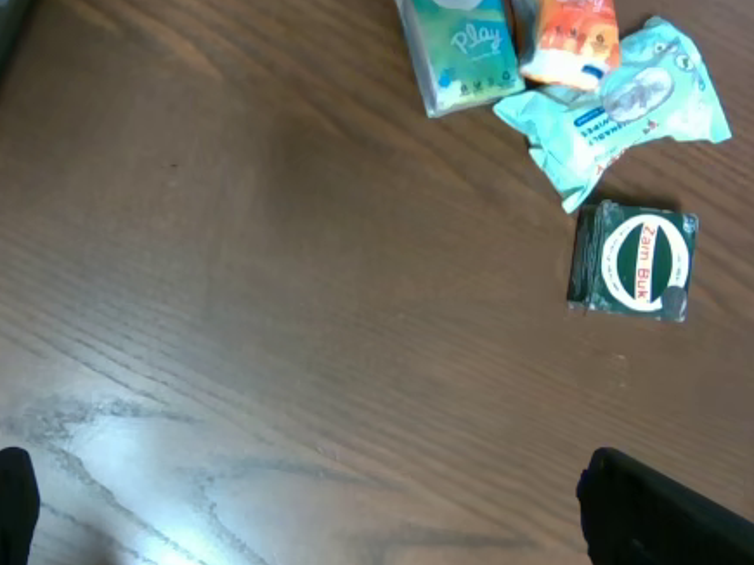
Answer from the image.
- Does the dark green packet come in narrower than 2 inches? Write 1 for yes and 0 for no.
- 0
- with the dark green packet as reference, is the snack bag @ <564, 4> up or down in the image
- Up
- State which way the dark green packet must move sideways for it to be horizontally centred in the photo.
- Left
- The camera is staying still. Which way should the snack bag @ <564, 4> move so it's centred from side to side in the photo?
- Left
